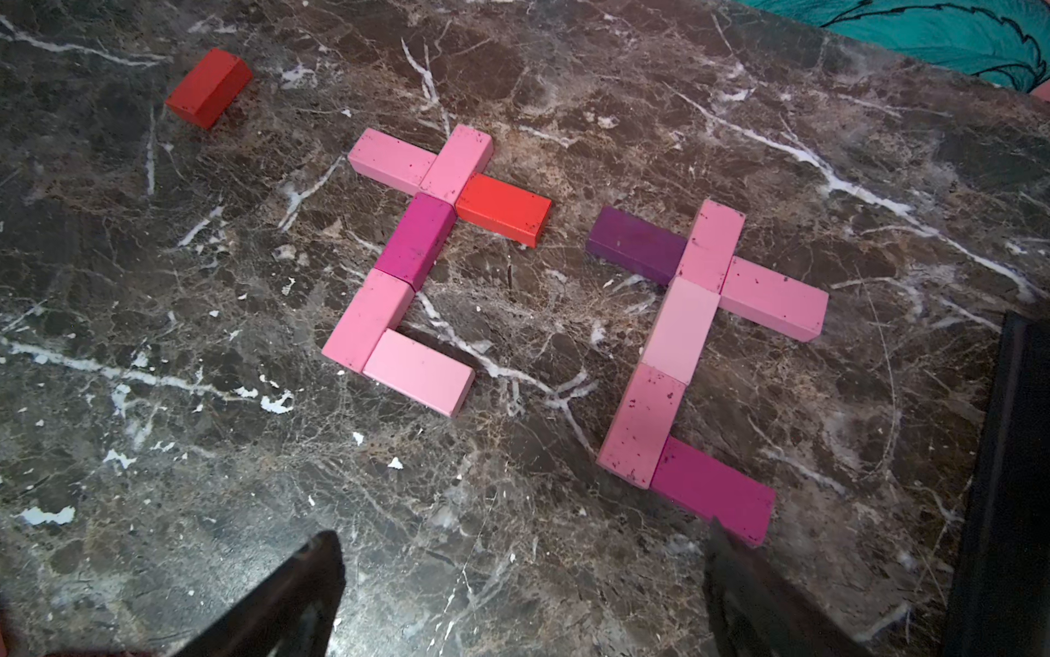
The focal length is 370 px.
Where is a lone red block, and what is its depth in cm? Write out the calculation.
Position in the image: (209, 85)
Edges: (183, 119), (236, 56)
Size in pixels = sqrt((236 - 183)**2 + (119 - 56)**2) = 82 px
Actual size ~ 6.4 cm
Depth = focal length * actual size / size in pixels = 370 * 6.4 / 82 = 28.9 cm
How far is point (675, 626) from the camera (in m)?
0.19
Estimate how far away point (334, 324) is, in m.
0.25
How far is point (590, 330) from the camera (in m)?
0.24
